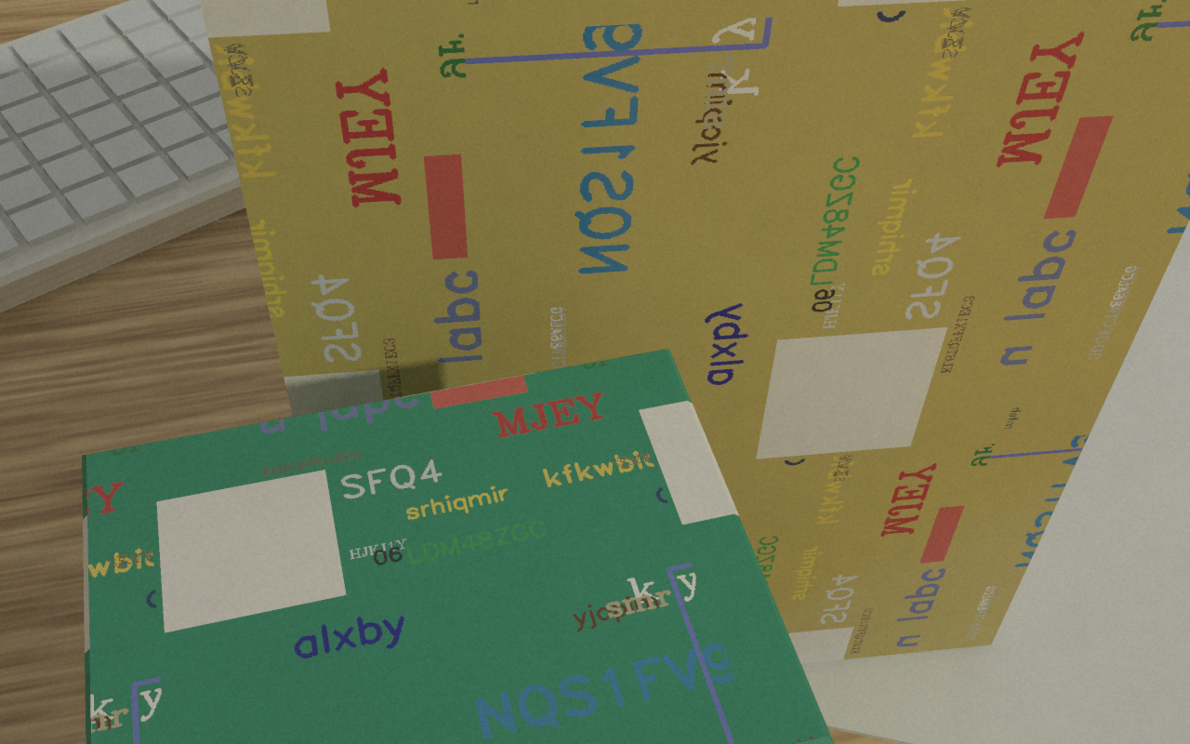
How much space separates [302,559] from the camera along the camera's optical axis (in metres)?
0.173

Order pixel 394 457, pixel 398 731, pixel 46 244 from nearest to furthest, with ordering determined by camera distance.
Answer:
1. pixel 398 731
2. pixel 394 457
3. pixel 46 244

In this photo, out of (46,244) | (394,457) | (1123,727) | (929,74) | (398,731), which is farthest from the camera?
(46,244)

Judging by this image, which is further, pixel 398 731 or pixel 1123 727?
pixel 1123 727

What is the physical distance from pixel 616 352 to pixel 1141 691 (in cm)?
19.3

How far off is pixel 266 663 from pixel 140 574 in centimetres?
2.2

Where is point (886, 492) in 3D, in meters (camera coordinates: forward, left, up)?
(0.301, -0.066, -0.027)

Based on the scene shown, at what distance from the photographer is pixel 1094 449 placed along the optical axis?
409 millimetres

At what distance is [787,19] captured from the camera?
0.205 meters

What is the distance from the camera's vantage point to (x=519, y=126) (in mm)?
213

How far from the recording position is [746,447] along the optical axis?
28.3 cm

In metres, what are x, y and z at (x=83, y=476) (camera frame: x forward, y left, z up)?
(0.182, 0.070, -0.014)

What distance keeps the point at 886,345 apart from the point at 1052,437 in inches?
2.21

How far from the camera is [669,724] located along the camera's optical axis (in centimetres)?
15.9

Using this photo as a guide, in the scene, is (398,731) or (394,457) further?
(394,457)

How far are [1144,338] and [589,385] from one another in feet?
1.009

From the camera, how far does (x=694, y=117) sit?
0.216 m

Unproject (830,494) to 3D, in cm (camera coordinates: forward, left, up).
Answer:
(29.9, -5.3, -2.7)

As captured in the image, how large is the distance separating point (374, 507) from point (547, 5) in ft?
0.257

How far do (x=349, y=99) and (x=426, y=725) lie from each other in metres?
0.098

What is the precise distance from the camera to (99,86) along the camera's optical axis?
50.0 cm

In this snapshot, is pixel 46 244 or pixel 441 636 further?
pixel 46 244

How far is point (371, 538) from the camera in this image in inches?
6.91
